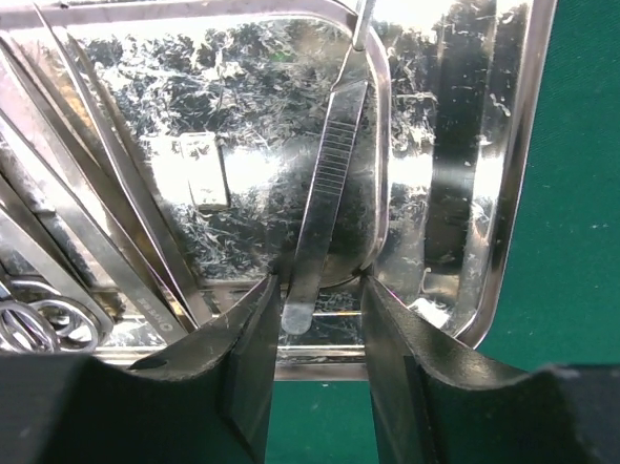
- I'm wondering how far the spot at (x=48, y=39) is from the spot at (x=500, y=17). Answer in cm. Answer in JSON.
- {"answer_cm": 12.0}
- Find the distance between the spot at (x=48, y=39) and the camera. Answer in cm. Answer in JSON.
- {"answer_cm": 11.4}
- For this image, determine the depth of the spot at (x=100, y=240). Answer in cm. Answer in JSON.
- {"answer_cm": 13.4}
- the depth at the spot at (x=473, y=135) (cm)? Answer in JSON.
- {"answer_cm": 11.9}
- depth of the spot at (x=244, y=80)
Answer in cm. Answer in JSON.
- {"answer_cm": 11.6}
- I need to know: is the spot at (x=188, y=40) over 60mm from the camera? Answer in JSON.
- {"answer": true}
